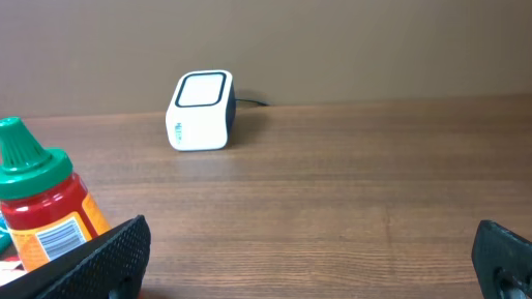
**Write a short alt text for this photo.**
A red bottle with a green cap and a small white device on a wooden table, with black gripper fingers at the edges.

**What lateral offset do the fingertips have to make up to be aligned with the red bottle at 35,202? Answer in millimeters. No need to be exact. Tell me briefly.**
About 168 millimetres left, I think.

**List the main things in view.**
Red bottle with green cap, white boxy device, wooden table, wall, black gripper fingers

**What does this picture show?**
It shows a mostly empty brown wooden table against a plain wall, with a white boxy device near the back, a red bottle with a green cap on the left, and two black gripper fingers in the foreground.

